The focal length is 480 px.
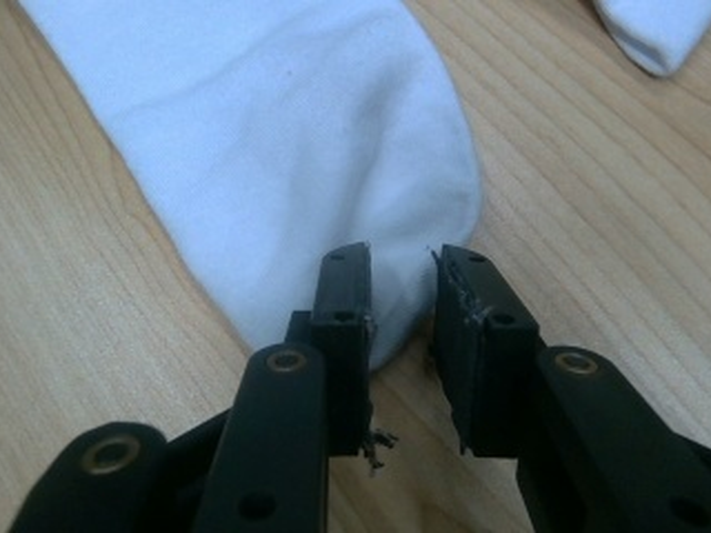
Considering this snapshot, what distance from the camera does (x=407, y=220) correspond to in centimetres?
10.1

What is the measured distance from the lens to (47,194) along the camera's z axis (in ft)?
0.404

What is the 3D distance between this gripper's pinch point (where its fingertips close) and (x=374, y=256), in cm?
1.8

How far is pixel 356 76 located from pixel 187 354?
74 millimetres

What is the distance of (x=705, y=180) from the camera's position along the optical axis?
12.4 centimetres

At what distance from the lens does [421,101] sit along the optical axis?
10.8cm

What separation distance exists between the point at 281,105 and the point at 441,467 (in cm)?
9.1

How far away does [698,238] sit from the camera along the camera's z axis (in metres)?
0.120

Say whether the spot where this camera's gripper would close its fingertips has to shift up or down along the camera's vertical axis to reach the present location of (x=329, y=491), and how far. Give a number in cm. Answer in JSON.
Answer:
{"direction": "down", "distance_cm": 4.0}

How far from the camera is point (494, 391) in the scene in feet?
0.244

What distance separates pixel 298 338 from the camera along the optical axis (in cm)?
7.9

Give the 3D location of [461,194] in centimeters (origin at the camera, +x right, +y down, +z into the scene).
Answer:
(2.2, -1.5, 10.3)

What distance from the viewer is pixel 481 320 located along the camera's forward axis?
0.074 metres

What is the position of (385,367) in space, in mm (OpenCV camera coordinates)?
(6, 22, 104)

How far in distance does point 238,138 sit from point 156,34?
2.08 inches

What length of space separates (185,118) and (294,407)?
0.302ft

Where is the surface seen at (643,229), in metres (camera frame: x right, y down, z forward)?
(0.072, -0.009, 0.121)

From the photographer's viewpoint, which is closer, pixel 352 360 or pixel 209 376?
pixel 352 360

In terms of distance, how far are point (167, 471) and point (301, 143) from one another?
6.9cm

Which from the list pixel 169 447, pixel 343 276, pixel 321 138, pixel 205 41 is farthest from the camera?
pixel 205 41

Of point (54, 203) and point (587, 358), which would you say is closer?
point (587, 358)

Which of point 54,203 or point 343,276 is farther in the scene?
point 54,203

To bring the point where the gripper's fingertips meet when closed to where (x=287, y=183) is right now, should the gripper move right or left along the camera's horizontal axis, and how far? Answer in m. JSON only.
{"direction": "left", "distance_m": 0.023}

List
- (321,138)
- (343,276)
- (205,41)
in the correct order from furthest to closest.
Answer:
(205,41), (321,138), (343,276)

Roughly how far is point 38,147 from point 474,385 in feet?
0.412

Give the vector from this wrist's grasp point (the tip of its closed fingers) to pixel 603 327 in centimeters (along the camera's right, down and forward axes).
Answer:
(5.0, 0.6, 0.2)

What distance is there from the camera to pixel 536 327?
71 mm
